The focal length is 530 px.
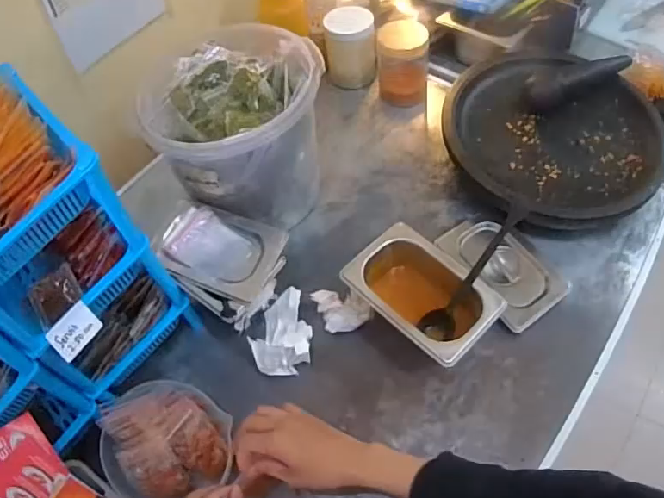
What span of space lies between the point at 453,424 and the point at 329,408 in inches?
6.04

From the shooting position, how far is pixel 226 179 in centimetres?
66.8

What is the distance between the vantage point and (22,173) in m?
0.472

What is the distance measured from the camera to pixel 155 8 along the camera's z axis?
83.3 centimetres

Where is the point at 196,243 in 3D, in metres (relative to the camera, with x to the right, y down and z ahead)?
(-0.179, -0.004, 0.686)

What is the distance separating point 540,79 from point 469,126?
0.161 m

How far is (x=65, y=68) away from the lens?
750mm

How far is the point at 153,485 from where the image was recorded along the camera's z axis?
573mm

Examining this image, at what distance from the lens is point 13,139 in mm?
479

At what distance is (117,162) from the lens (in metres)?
0.932

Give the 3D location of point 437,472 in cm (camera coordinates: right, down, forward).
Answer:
(8.8, 20.7, 44.9)

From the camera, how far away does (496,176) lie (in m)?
0.756

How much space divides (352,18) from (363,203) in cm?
33.9

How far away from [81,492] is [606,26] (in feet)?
4.132

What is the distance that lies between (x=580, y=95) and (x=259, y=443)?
73.9 cm

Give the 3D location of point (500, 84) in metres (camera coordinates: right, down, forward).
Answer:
(0.284, -0.273, 0.835)

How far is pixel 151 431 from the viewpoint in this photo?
1.941 ft
